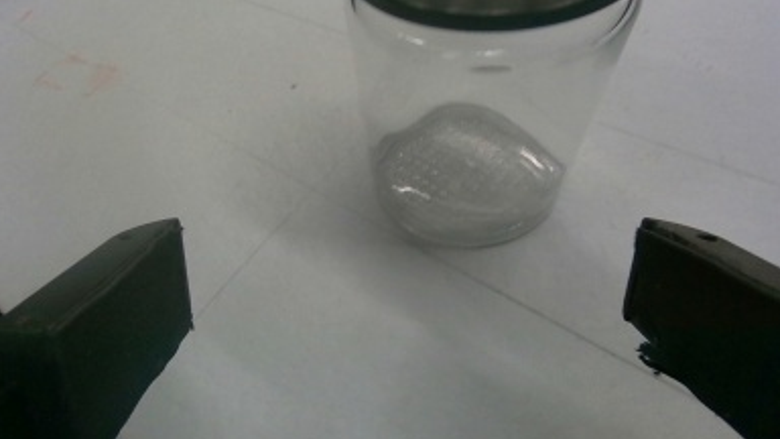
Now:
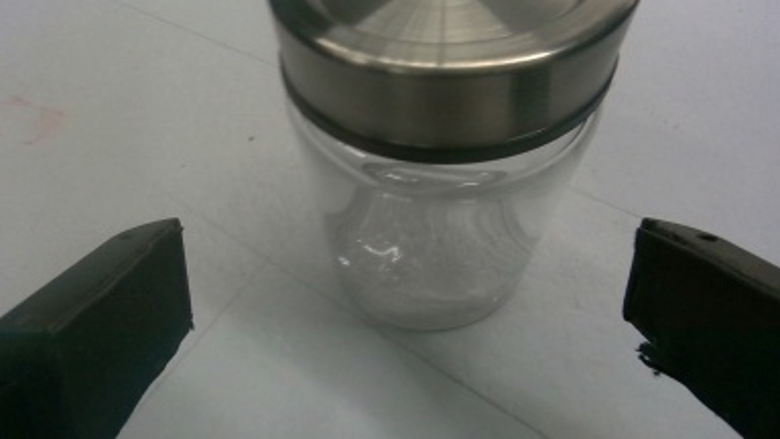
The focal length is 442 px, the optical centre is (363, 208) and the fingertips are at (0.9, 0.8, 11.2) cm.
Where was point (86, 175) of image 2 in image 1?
[140, 122]
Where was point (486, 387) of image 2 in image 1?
[524, 295]
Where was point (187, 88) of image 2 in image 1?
[231, 44]
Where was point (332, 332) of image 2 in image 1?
[375, 250]
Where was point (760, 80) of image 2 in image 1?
out of view
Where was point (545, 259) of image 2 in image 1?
[578, 185]
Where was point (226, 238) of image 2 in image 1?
[273, 172]
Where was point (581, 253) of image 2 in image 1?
[615, 180]
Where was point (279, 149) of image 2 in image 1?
[320, 95]
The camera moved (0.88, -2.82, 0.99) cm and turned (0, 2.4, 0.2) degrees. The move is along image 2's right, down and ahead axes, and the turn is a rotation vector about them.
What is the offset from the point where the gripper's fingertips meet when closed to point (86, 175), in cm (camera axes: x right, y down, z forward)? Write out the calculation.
Same point in image 1: (140, 122)
Lens distortion: small
Corrected for the turn = (140, 122) rotated by (0, -2.4, -0.2) degrees = (116, 121)
Parallax in y = 121 - 175 = -54 px
Pixels from centre = 121 - 208 = -87 px
Depth = (focal length * move down - pixels from centre * move ahead) / parallax = (442 * (-2.82) - (-87) * 0.99) / (-54) = (-1246.44 - (-86.13)) / (-54) = -1160.31 / (-54) = 21.5 cm
Right of the camera = (x - centre x) * depth / focal length = (86 - 363) * 21.5 / 442 = -13.5 cm
Down from the camera = (y - centre y) * depth / focal length = (175 - 208) * 21.5 / 442 = -1.6 cm
From the fingertips = (right, down, depth) - fingertips = (-13.5, -1.6, 21.5) - (0.9, 0.8, 11.2) = (-14.4, -2.4, 10.3) cm
Would closing now pinch that exact spot? no
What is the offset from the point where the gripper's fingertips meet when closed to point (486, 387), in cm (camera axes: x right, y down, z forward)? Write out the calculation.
Same point in image 1: (524, 295)
Lens distortion: small
Corrected for the turn = (524, 295) rotated by (0, -2.4, -0.2) degrees = (504, 293)
Parallax in y = 293 - 387 = -94 px
Pixels from centre = 293 - 208 = 85 px
Depth = (focal length * move down - pixels from centre * move ahead) / parallax = (442 * (-2.82) - 85 * 0.99) / (-94) = (-1246.44 - 84.15) / (-94) = -1330.59 / (-94) = 14.2 cm
Right of the camera = (x - centre x) * depth / focal length = (486 - 363) * 14.2 / 442 = 4.0 cm
Down from the camera = (y - centre y) * depth / focal length = (387 - 208) * 14.2 / 442 = 5.8 cm
From the fingertips = (right, down, depth) - fingertips = (4.0, 5.8, 14.2) - (0.9, 0.8, 11.2) = (3.1, 5.0, 3.0) cm
Would closing now pinch that exact spot? no
